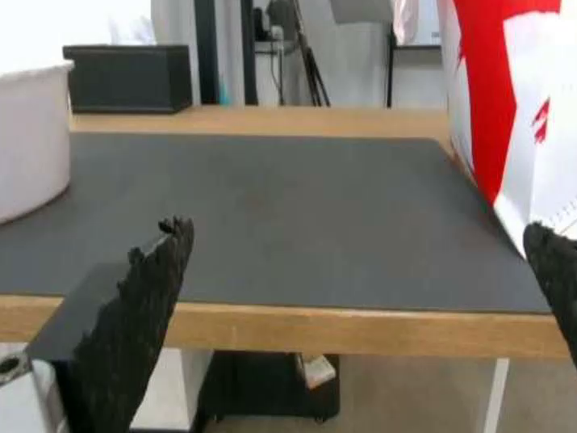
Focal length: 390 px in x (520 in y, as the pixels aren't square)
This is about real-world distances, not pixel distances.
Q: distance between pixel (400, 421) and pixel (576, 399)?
Approximately 60.4 centimetres
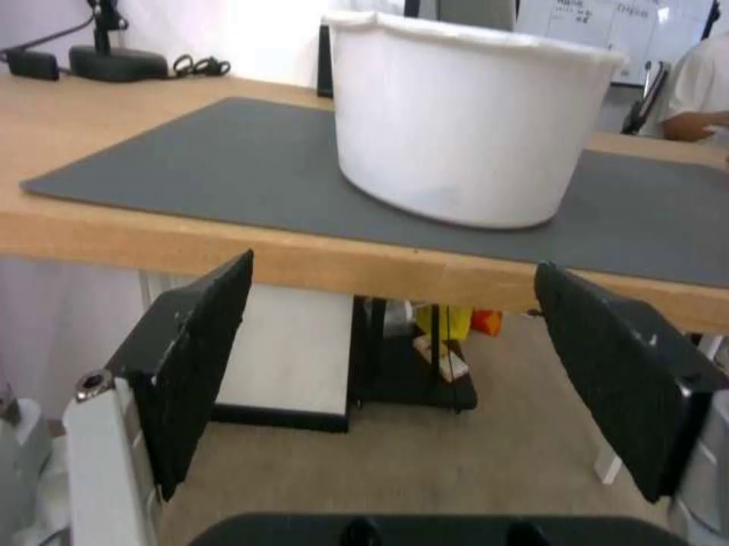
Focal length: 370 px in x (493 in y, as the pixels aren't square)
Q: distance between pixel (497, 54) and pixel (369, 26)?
Approximately 8.0 centimetres
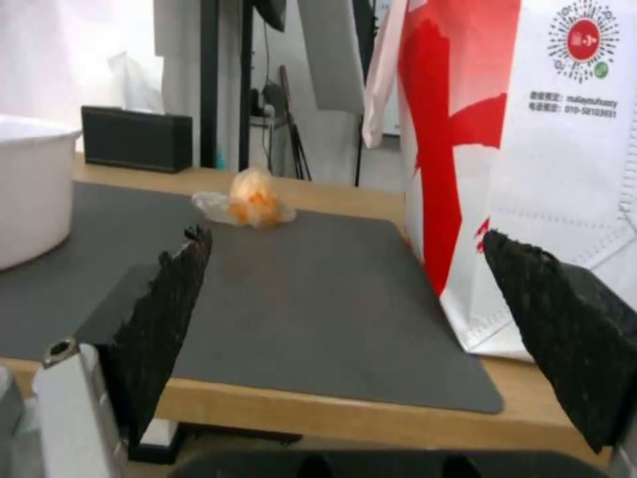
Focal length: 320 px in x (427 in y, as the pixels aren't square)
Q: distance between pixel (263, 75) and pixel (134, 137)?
Approximately 214.8 centimetres
